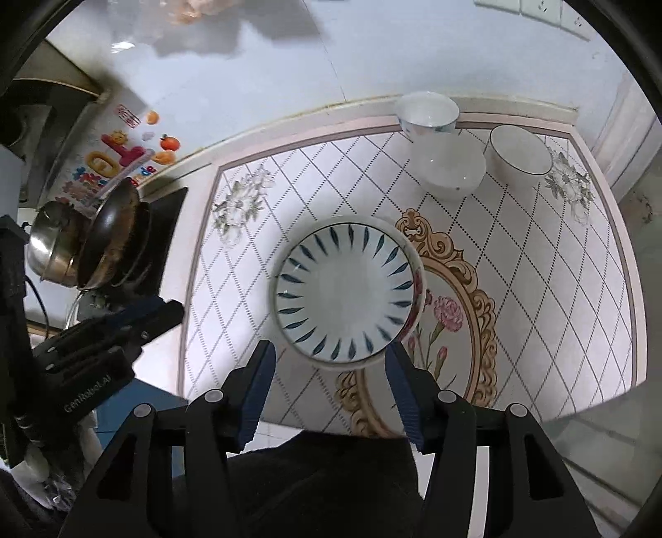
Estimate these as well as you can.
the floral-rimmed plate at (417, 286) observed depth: 11 in
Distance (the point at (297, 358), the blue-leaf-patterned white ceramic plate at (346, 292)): 5 in
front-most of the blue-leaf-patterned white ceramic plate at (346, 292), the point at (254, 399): the point at (254, 399)
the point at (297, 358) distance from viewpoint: 13 in
